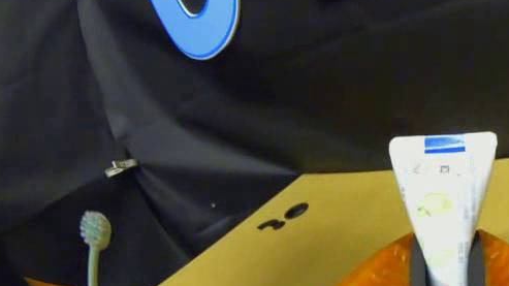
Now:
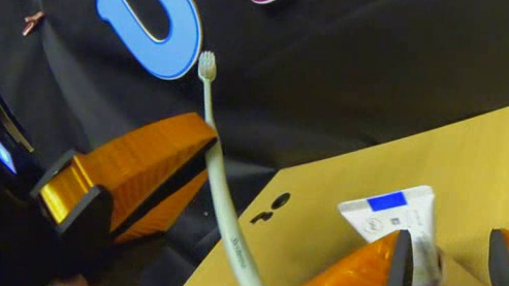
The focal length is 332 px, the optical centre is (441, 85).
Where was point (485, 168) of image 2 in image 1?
out of view
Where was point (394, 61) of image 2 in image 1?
[461, 76]
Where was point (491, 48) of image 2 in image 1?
out of view
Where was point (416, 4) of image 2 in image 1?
[502, 11]
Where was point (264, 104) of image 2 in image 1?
[297, 103]
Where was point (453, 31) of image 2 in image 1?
out of view
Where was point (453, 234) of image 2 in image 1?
out of view
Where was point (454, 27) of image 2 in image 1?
out of view
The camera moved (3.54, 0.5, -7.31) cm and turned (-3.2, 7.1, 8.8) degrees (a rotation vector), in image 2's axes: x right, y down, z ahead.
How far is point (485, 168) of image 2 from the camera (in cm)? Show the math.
Same point in image 1: out of view, so can't triangulate
Depth by eye ≈ 37.4 cm
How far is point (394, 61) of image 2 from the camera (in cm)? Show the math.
Same point in image 1: (461, 76)
Lens distortion: small
Corrected for the turn = (461, 76) rotated by (3.2, -7.1, -8.8) degrees = (417, 58)
Parallax in x = 417 − 394 = 23 px
Pixels from centre = 417 − 441 = -24 px
Depth = (focal length × move right − pixels from centre × move ahead) ÷ parallax = (332 × 3.54 − (-24) × (-7.31)) ÷ 23 = (1175.28 − 175.44) ÷ 23 = 999.84 ÷ 23 = 43.5 cm
